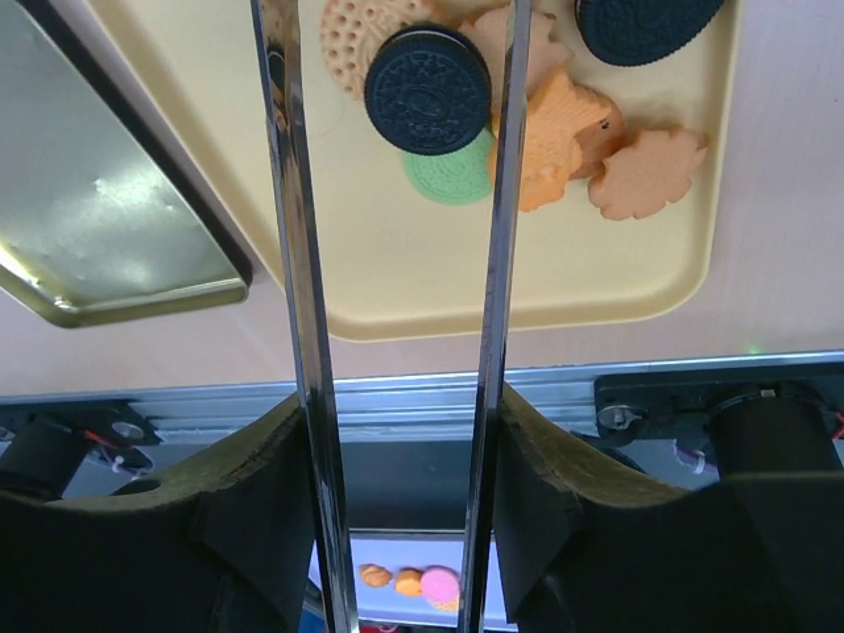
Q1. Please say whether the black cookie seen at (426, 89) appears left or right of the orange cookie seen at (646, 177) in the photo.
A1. left

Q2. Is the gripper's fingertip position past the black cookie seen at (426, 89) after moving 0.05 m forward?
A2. Nope

